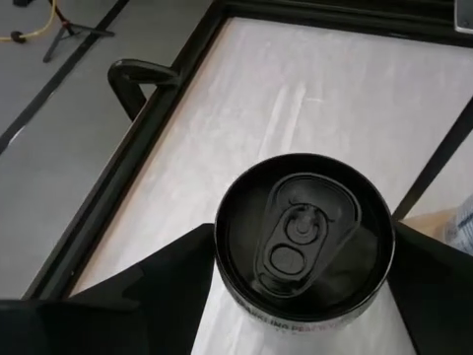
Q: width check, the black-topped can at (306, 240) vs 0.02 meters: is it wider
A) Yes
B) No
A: A)
